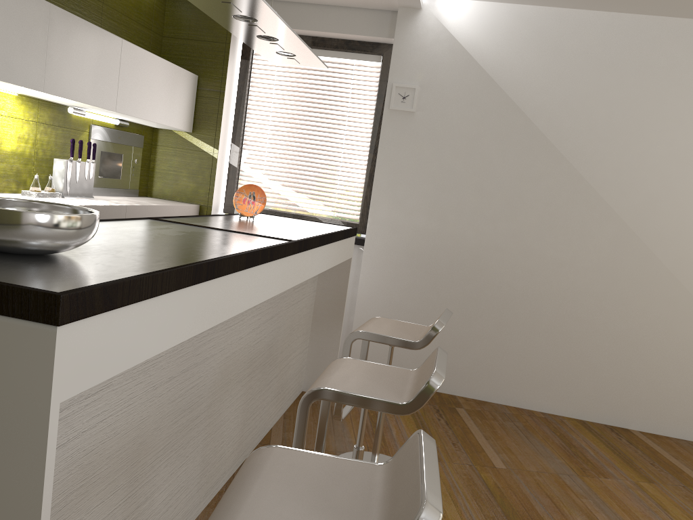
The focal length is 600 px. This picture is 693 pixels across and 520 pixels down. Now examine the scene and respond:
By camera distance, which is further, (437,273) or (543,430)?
(437,273)

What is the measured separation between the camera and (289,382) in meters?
3.61

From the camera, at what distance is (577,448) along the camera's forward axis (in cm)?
368

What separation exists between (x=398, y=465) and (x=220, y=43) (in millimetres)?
3999

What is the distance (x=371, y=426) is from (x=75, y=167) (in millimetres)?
2360

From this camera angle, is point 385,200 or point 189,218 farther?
point 385,200

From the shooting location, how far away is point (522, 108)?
4.10m

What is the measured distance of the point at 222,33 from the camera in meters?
4.55

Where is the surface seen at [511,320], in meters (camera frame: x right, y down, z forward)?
(1.17, 0.43, 4.24)

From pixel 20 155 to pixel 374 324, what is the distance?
2204 mm

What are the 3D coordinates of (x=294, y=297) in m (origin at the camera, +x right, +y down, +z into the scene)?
(-0.29, 0.21, 3.39)

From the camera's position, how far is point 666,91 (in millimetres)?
3930

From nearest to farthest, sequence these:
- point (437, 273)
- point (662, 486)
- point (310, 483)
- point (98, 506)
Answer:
point (310, 483) → point (98, 506) → point (662, 486) → point (437, 273)

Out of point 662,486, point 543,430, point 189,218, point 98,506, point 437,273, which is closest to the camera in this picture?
point 98,506

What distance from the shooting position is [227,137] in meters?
4.77

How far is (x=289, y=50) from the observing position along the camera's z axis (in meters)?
2.89

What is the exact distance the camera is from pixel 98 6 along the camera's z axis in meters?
3.82

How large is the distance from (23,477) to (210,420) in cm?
136

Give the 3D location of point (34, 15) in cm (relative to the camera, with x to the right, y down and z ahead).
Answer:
(-148, -116, 284)

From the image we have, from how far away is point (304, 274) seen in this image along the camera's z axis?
265 centimetres

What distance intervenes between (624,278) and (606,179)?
68 cm

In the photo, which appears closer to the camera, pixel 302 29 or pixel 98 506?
pixel 98 506

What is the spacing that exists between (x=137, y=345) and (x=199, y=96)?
3.72 metres
